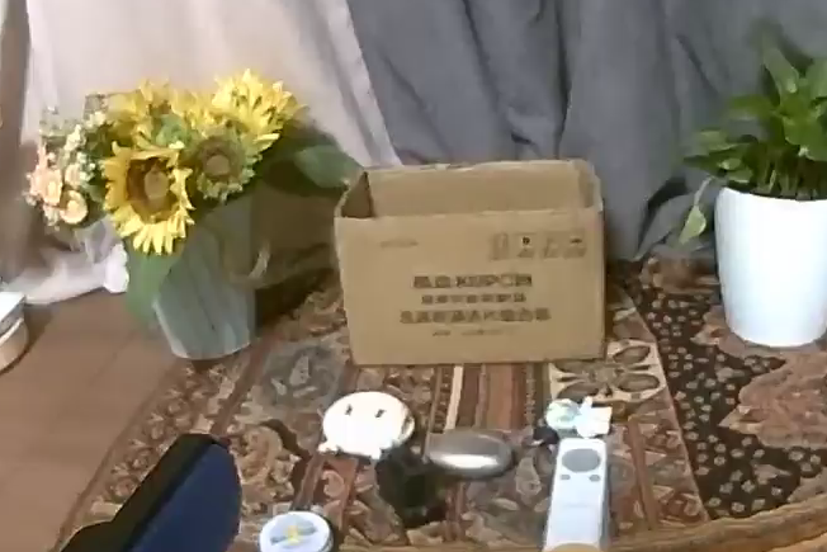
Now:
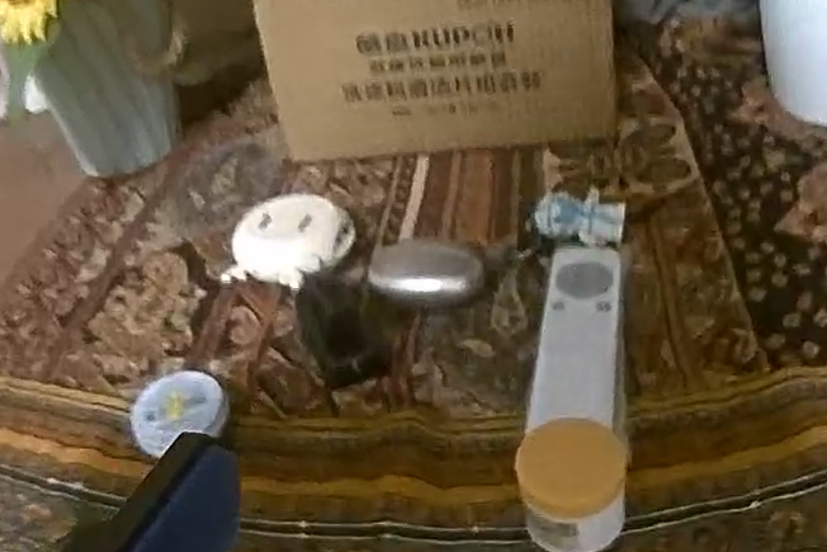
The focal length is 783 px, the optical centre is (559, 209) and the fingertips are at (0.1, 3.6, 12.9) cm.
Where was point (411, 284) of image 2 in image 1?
[458, 461]
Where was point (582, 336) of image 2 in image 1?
[580, 496]
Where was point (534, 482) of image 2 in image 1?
out of view
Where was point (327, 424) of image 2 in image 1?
[403, 550]
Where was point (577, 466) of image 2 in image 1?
out of view
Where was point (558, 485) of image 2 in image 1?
out of view
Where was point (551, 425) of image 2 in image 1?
[560, 547]
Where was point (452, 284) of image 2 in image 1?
[487, 461]
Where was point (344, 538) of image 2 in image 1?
out of view
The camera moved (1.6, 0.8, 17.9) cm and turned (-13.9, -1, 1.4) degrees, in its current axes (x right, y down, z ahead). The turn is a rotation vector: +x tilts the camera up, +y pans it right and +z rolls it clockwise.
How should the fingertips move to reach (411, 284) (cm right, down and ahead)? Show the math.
Same point in image 1: (458, 461)
Lens distortion: small
Corrected for the turn = (458, 461) rotated by (13.9, 1, -1.4) degrees = (480, 265)
Shift in x = 480 - 411 = 69 px
Pixels from centre = 480 - 559 = -79 px
Depth = (focal length * move right - pixels from centre * move ahead) / shift = (783 * 1.6 - (-79) * 17.9) / 69 = (1252.8 - (-1414.1)) / 69 = 2666.9 / 69 = 38.7 cm
Right of the camera = (x - centre x) * depth / focal length = (411 - 559) * 38.7 / 783 = -7.3 cm
Down from the camera = (y - centre y) * depth / focal length = (284 - 209) * 38.7 / 783 = 3.7 cm
Offset = (right, down, depth) - fingertips = (-7.3, 3.7, 38.7) - (0.1, 3.6, 12.9) = (-7.4, 0.1, 25.8) cm
If I closed now, would that point be between the fingertips? no
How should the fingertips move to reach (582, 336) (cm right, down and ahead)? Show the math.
Same point in image 1: (580, 496)
Lens distortion: too large to triangulate
Depth by eye ~ 36.3 cm
Right of the camera = (x - centre x) * depth / focal length = (582 - 559) * 36.3 / 783 = 1.1 cm
Down from the camera = (y - centre y) * depth / focal length = (336 - 209) * 36.3 / 783 = 5.9 cm
Offset = (right, down, depth) - fingertips = (1.1, 5.9, 36.3) - (0.1, 3.6, 12.9) = (1.0, 2.3, 23.4) cm
If I closed now, would that point be between the fingertips? no
